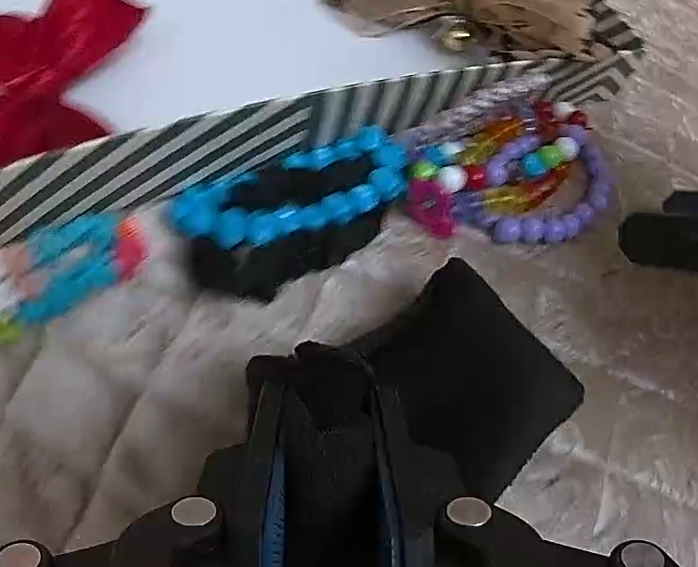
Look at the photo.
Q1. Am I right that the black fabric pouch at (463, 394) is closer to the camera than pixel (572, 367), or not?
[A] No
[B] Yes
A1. B

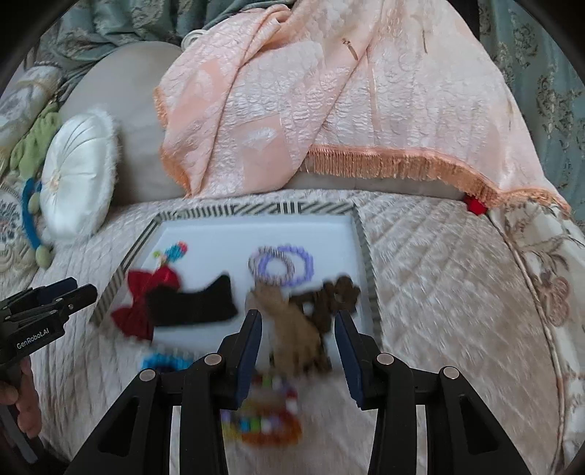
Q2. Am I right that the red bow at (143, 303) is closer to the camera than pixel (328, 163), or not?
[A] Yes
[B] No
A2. A

